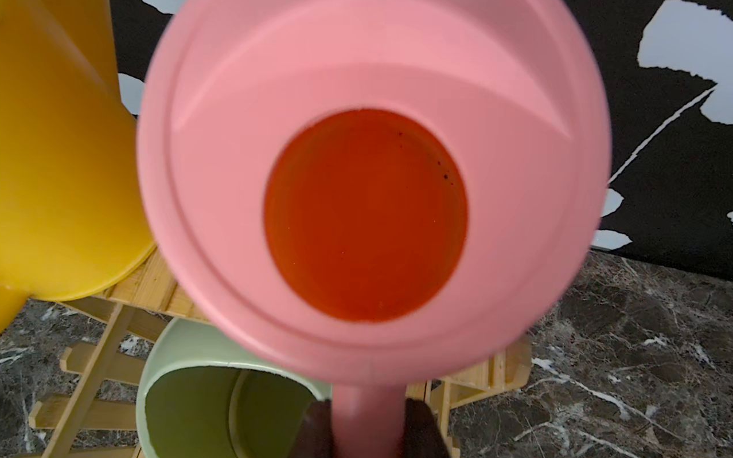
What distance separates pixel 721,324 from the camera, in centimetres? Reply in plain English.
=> In this image, the depth of pixel 721,324 is roughly 47cm.
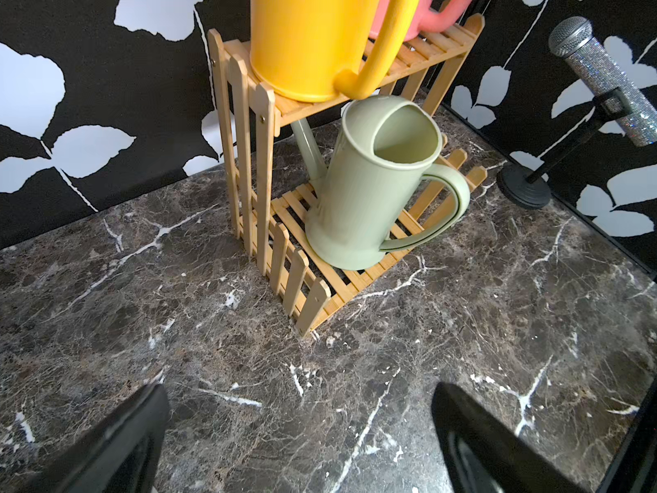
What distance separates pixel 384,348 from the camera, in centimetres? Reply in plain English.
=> In this image, the depth of pixel 384,348 is roughly 43cm.
